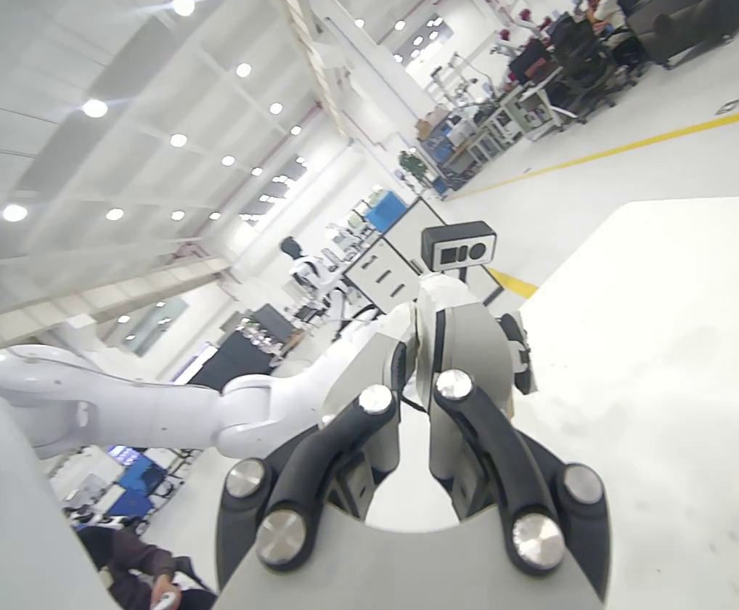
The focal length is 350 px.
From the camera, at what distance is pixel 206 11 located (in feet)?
11.060

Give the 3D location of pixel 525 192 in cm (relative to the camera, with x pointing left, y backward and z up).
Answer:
(-188.6, -396.0, 135.4)

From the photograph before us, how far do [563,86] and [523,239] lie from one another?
2.853m

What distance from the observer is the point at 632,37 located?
139.32 inches

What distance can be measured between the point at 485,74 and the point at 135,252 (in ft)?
21.986

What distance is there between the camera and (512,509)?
6.1 cm

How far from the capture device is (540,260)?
8.093ft

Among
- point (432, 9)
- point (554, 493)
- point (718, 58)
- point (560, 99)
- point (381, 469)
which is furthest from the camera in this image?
point (432, 9)

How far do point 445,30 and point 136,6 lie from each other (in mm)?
5541

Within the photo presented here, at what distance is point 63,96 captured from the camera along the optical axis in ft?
9.683

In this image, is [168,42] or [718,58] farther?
[168,42]

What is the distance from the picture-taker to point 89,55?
284.8 cm

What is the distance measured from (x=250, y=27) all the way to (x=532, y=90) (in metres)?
3.652

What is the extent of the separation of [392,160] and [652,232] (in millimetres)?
6448

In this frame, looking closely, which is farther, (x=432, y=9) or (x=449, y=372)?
(x=432, y=9)

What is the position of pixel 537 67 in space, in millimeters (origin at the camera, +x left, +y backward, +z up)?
(-2263, -4310, 3197)

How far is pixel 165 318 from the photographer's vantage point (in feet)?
19.943

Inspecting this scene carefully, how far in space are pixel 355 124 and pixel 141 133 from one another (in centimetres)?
365.8

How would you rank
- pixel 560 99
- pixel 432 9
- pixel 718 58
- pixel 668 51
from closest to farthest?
pixel 718 58 < pixel 668 51 < pixel 560 99 < pixel 432 9

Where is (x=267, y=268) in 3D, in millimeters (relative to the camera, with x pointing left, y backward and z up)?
(1788, -6393, 681)

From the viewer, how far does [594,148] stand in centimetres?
321.7

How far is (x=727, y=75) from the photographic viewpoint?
2147 mm

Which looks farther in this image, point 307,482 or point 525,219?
point 525,219
